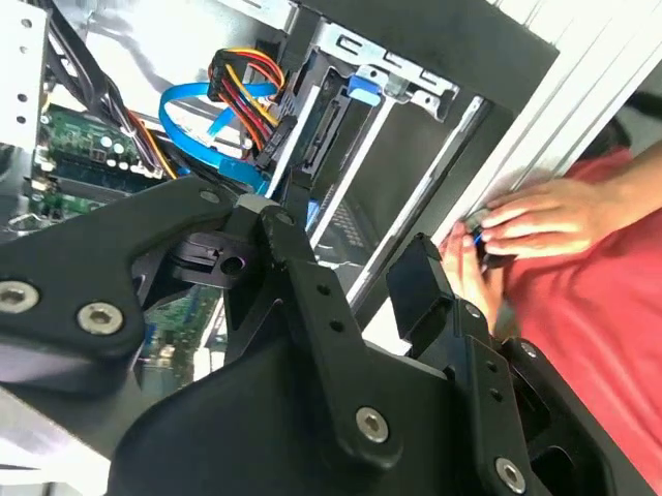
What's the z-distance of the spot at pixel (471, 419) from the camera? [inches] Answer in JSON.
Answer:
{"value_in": 2.9}
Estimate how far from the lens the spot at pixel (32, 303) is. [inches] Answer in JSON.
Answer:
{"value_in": 2.3}
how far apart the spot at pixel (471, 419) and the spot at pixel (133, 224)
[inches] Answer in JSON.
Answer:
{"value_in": 3.0}
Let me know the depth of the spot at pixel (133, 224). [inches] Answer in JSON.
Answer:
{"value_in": 3.2}
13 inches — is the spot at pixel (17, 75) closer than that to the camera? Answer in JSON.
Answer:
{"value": true}
